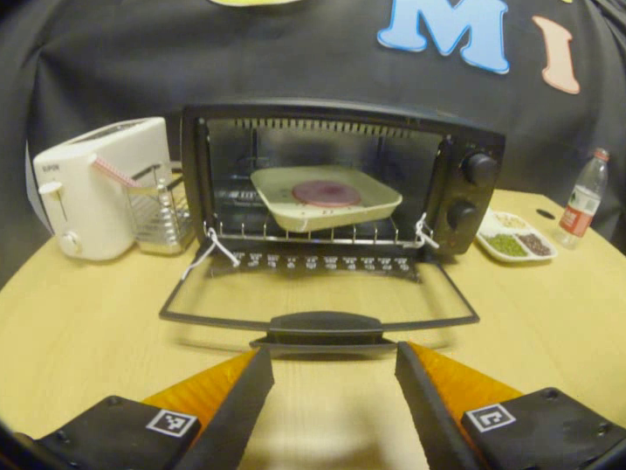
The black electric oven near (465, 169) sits 266 millimeters from the camera.
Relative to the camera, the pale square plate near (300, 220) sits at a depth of 270 millimeters.
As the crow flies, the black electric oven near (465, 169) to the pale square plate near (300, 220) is 190 millimeters.
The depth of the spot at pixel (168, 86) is 467 millimeters.
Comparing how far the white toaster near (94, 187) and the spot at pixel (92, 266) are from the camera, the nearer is the white toaster near (94, 187).
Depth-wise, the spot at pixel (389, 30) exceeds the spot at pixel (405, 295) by 132 millimeters.
